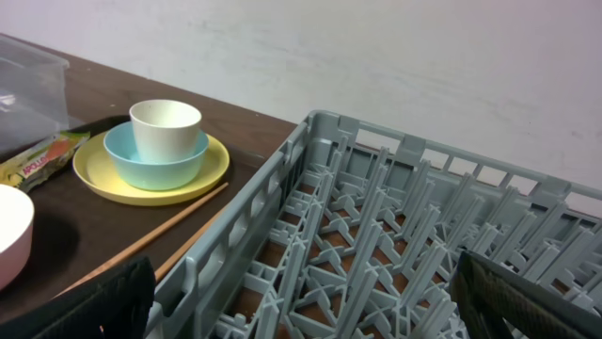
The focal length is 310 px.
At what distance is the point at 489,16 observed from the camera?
461 mm

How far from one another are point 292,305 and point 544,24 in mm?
527

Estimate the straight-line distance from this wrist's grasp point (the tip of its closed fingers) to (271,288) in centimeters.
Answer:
19.1

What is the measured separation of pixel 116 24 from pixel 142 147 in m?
0.495

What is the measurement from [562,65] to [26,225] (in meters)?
0.683

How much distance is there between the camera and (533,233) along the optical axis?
0.399 meters

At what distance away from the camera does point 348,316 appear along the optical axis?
0.234 metres

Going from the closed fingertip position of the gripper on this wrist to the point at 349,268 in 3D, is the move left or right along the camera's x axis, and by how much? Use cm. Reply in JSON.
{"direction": "right", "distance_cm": 5.3}

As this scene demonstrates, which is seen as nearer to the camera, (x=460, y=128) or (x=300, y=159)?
(x=300, y=159)

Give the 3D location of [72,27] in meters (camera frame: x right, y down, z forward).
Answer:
(-0.529, -0.330, 0.709)

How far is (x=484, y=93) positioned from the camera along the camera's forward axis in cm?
50.5

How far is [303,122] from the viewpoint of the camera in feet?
1.275

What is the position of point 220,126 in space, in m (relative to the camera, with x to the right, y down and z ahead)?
(-0.142, -0.076, 0.560)

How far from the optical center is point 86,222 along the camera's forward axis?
0.307 m

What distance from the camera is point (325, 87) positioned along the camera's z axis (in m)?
0.584

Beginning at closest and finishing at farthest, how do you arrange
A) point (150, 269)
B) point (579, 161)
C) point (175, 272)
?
point (150, 269)
point (175, 272)
point (579, 161)

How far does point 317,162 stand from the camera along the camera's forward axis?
465 millimetres

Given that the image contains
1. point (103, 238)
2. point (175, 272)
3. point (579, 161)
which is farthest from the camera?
point (579, 161)

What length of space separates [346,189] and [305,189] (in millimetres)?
60

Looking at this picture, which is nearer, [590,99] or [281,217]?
[281,217]

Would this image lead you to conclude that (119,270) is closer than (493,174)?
Yes

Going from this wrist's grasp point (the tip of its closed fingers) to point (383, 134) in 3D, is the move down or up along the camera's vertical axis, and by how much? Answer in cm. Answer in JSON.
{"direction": "up", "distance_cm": 8.3}

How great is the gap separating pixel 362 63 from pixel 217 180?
0.334 metres

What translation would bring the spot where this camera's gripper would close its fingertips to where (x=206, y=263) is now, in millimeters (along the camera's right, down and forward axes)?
(-59, 27, 103)

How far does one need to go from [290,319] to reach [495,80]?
19.18 inches

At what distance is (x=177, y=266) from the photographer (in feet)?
0.572

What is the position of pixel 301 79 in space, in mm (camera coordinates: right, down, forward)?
(6, -172, 593)
